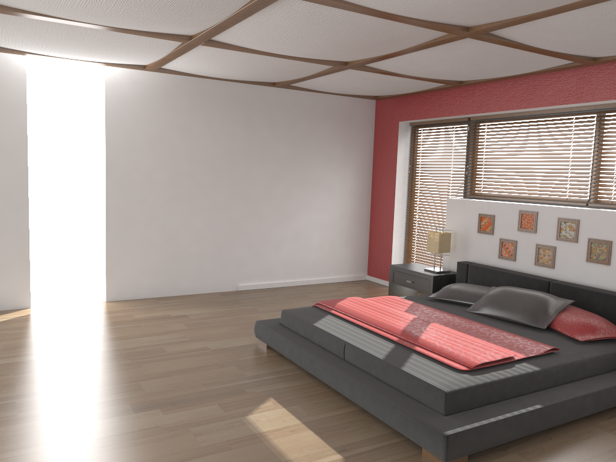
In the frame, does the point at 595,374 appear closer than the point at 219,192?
Yes

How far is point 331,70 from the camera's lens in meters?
4.91

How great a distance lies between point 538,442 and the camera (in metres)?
2.90

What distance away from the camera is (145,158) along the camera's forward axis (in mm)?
5644

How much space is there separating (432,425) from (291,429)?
0.78 metres

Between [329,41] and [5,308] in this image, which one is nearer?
[329,41]

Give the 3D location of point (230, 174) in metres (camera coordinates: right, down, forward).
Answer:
(-0.90, -0.65, 6.14)

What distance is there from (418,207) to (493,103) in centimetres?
166

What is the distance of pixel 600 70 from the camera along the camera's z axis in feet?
14.6

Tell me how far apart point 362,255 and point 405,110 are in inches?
78.3

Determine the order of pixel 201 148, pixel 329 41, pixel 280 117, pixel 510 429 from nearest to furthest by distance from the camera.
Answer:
pixel 510 429
pixel 329 41
pixel 201 148
pixel 280 117

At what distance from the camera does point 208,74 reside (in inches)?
205

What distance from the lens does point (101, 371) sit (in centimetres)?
369

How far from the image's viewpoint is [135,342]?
432 centimetres

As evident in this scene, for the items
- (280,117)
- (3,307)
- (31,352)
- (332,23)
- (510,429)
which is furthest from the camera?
(280,117)

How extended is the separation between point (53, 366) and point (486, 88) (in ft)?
15.4

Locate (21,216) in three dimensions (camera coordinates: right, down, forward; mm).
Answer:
(-2749, -136, 5116)

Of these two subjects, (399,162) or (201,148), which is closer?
(201,148)

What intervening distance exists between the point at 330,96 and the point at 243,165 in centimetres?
147

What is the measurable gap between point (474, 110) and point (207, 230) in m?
3.19

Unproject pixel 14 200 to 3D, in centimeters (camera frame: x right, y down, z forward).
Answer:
(-279, -29, 507)

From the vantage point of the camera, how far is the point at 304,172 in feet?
21.8

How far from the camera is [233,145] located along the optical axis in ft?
20.1
